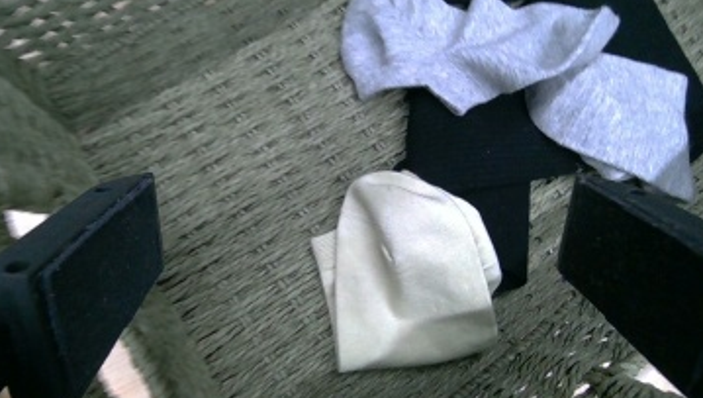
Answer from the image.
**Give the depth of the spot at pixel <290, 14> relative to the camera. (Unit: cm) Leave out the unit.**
23.5

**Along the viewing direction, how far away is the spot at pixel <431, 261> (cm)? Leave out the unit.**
19.8

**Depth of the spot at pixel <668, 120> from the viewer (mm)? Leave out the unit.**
231

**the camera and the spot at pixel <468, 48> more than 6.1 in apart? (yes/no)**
yes

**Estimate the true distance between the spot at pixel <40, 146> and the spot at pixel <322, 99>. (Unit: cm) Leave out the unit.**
13.4

